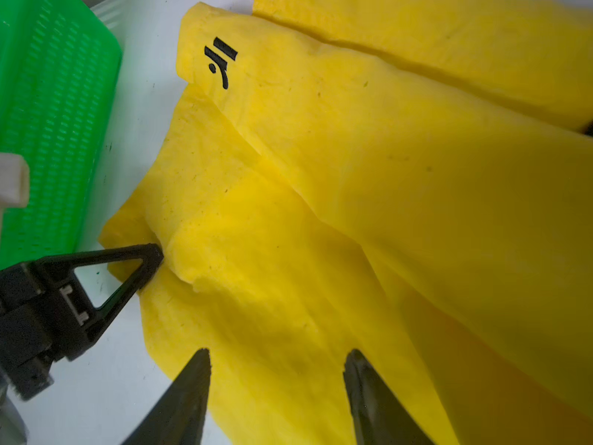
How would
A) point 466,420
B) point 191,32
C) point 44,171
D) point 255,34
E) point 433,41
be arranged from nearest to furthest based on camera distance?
point 466,420
point 433,41
point 255,34
point 191,32
point 44,171

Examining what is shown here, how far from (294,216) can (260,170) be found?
0.040 m

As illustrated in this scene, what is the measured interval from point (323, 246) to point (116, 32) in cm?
39.7

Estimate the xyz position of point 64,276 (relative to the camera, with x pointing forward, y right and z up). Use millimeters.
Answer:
(157, -157, -34)

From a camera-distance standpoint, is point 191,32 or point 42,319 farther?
point 191,32

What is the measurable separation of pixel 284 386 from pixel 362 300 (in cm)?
6.5

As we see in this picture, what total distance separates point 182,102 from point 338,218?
0.181 m

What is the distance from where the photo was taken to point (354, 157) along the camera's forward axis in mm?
138

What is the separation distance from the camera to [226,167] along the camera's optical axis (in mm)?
185

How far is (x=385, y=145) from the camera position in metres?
0.132

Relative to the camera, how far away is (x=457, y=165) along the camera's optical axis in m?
0.120

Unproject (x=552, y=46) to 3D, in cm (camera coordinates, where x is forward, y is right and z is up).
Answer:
(11.2, 10.7, 7.0)

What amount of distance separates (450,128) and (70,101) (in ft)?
1.142

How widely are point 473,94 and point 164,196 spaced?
219 millimetres

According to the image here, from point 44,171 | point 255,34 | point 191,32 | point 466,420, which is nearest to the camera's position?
point 466,420

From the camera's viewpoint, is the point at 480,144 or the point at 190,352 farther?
the point at 190,352

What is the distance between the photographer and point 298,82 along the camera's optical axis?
15.5 centimetres

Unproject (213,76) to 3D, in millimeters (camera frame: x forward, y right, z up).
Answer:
(186, -64, 105)

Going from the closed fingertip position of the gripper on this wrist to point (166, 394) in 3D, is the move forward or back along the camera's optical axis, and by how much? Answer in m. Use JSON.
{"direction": "back", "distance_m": 0.027}

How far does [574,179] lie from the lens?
0.350 feet

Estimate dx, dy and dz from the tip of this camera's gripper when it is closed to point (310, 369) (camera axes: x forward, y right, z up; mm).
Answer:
(49, 16, -29)

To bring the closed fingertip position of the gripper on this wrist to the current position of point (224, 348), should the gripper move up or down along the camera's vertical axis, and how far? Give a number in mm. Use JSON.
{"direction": "down", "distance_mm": 28}

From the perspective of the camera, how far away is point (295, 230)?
0.529 ft

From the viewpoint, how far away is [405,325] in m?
0.130

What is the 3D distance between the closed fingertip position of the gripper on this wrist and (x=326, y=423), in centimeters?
6.6

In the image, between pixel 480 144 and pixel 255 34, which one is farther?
pixel 255 34

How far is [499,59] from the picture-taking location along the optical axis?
12.0 centimetres
